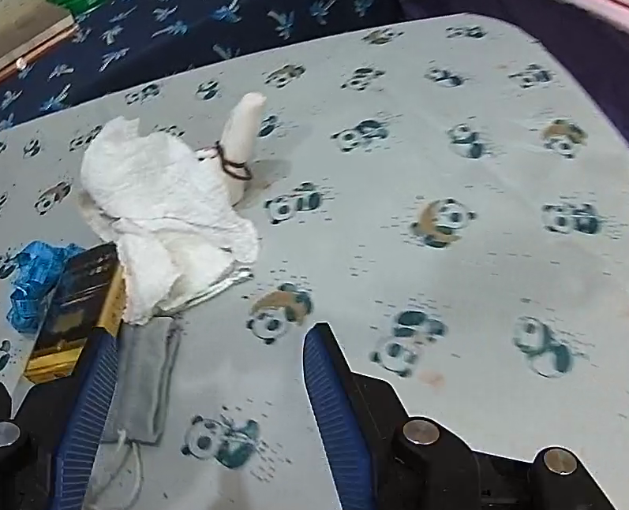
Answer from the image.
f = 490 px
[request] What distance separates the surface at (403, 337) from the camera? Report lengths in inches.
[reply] ~8.9 inches
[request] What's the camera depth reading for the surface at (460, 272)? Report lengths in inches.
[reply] ~9.6 inches
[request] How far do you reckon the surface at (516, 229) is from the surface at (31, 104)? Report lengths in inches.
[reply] ~23.1 inches
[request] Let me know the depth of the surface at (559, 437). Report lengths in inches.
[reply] ~7.2 inches
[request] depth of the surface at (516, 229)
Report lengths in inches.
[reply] ~10.0 inches
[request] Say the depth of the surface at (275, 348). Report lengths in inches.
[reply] ~9.3 inches
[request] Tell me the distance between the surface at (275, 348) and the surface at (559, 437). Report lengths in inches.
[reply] ~5.6 inches
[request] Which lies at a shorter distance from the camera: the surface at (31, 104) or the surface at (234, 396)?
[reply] The surface at (234, 396)
